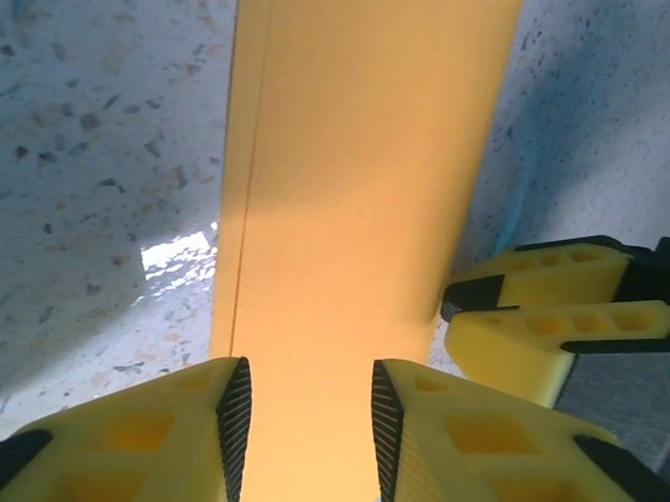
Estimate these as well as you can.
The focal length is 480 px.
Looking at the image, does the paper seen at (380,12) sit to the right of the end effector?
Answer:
Yep
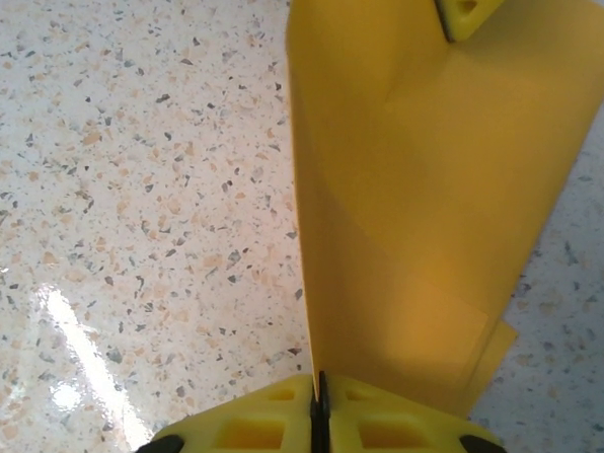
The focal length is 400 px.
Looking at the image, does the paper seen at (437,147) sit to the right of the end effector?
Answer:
Yep
